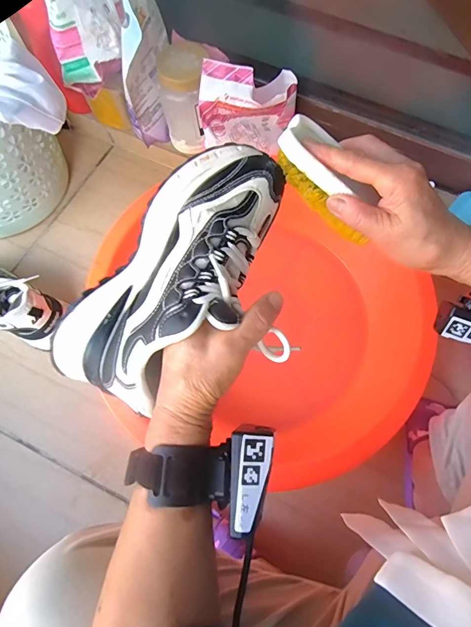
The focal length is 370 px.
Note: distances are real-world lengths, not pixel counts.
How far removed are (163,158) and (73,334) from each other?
63.2 centimetres

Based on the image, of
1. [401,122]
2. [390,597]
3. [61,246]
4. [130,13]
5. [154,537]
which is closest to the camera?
[390,597]

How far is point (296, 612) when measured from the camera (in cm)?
33.7

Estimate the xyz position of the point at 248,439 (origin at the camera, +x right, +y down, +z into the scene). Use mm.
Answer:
(11, 87, 269)

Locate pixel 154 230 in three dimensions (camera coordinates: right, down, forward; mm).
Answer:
(-67, -71, 314)

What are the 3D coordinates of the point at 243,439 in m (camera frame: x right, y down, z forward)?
(0.007, 0.087, 0.268)

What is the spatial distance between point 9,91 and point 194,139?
0.305 metres

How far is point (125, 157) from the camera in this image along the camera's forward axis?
0.851m

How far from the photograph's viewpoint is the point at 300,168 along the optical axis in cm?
29.6

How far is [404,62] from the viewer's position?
2.607 ft

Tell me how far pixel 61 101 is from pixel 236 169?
1.550 ft

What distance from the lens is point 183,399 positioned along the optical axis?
26.1 cm

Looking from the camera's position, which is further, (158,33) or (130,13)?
(158,33)

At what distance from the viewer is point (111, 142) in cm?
86.2

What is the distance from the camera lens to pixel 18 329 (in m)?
0.654

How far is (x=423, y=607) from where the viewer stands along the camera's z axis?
19.8cm

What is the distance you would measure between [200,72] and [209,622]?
695 millimetres

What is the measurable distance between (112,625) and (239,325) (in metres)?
0.183

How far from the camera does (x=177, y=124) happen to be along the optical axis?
0.696 m

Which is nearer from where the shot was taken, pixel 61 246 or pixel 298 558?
pixel 298 558

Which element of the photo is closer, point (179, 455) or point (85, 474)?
point (179, 455)

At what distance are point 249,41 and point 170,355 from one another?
2.552 feet

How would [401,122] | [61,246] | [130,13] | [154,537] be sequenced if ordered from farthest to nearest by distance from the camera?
[61,246] > [401,122] > [130,13] > [154,537]
